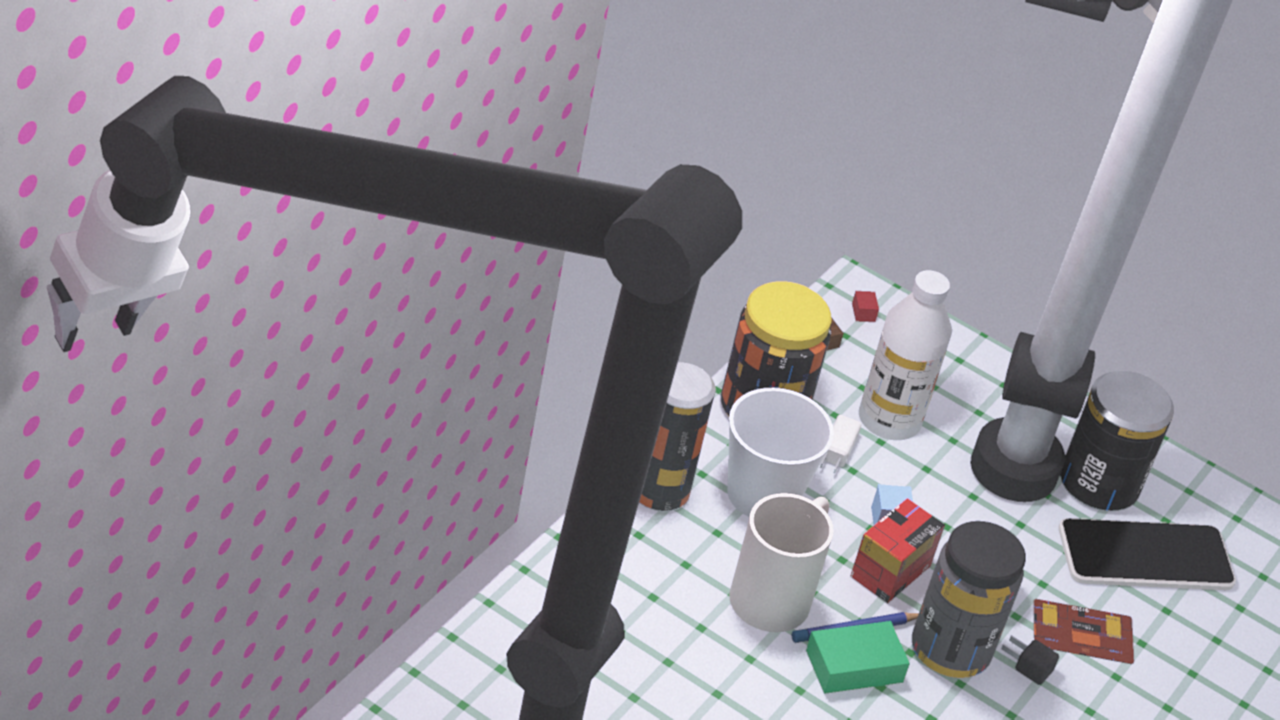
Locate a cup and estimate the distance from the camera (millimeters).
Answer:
(774, 445), 2216 millimeters

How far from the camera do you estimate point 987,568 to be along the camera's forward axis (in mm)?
2014

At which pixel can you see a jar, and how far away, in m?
[969,599], 2.023 m

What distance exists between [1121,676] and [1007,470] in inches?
8.43

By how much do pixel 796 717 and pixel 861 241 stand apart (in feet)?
4.957

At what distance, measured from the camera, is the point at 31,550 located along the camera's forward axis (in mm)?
2082

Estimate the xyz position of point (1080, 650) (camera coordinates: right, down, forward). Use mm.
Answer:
(369, 244, 2137)

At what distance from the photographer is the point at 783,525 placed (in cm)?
210.7

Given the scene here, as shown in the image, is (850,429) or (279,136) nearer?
(279,136)

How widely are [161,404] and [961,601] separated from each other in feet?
2.249

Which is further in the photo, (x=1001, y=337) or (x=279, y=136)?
(x=1001, y=337)

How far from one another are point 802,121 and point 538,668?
1.961 metres

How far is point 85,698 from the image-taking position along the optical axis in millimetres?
2297

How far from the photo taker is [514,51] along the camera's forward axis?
2.367m

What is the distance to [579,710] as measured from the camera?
6.035 feet

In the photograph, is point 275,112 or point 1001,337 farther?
point 1001,337

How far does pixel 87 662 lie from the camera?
7.429 ft

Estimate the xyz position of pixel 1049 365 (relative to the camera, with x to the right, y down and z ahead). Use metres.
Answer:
(0.346, 0.005, 2.154)

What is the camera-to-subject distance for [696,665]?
206.1 cm
